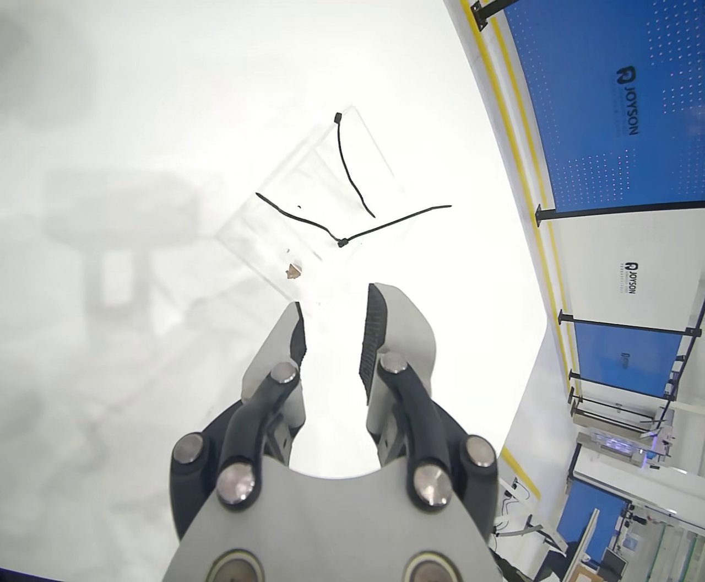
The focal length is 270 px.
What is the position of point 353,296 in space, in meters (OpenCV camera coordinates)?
(0.010, 0.009, 0.248)

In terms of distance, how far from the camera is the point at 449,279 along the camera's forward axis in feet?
1.146

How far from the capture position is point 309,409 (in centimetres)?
22.8

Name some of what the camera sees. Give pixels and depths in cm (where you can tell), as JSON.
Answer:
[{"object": "small brown scrap", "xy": [292, 270], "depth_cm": 20.5}, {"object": "clear plastic sheet", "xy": [276, 182]}]

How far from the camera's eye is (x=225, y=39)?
0.159 meters

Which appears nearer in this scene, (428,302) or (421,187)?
(421,187)

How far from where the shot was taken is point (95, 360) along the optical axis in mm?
136

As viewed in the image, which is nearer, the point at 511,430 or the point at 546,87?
the point at 546,87

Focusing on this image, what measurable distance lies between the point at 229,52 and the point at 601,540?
17.789 feet

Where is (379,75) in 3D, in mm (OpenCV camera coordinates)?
(36, -203, 244)

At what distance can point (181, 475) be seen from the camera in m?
0.062

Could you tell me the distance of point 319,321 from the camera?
22.6 cm

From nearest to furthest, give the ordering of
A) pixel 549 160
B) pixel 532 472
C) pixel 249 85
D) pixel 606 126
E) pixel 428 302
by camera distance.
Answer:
1. pixel 249 85
2. pixel 428 302
3. pixel 606 126
4. pixel 549 160
5. pixel 532 472

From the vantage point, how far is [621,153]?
1462 millimetres

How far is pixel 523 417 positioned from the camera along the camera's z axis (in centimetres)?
232.8

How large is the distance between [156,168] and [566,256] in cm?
307.6

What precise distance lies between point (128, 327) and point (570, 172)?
2514mm

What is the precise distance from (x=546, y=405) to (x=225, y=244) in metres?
3.675
